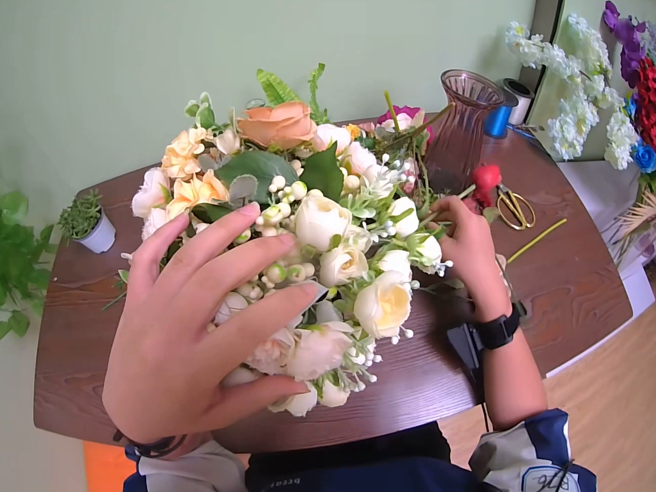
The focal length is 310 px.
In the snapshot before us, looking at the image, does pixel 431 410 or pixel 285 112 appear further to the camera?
pixel 431 410

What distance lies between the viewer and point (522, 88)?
576 mm

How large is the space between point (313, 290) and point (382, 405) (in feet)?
0.93

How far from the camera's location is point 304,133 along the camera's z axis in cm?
19.9

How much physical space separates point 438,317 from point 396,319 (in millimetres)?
296

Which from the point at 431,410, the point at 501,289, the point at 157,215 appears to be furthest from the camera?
the point at 431,410

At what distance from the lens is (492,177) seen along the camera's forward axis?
0.38 metres

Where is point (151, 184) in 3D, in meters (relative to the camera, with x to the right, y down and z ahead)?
(-0.120, -0.043, 0.185)

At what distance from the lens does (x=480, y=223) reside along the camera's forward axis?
1.105 feet

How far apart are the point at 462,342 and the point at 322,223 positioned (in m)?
0.29

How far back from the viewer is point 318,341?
145 millimetres

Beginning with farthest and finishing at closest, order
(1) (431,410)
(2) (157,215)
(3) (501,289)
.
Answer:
(1) (431,410)
(3) (501,289)
(2) (157,215)

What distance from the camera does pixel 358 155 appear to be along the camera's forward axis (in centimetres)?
22.9

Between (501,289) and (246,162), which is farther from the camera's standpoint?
(501,289)

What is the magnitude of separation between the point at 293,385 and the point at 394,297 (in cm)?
6.9

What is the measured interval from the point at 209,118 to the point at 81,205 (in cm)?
47.0

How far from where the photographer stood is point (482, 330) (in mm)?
335

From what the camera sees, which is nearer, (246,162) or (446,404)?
(246,162)

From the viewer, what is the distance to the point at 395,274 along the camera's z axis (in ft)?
0.50

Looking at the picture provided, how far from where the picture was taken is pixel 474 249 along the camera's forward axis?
1.063 ft

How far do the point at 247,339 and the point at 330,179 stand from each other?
0.11 metres

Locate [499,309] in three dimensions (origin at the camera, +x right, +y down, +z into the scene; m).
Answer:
(0.199, 0.072, 0.311)

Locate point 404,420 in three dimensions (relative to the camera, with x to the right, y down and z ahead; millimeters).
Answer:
(106, 226, 349)
